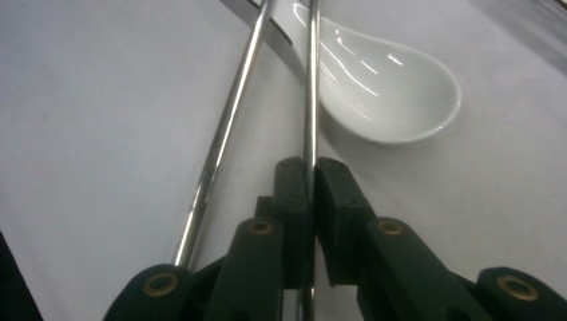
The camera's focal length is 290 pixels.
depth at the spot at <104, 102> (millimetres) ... 127
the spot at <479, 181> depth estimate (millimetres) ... 111
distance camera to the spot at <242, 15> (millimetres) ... 137
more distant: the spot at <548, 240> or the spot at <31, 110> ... spot at <31, 110>
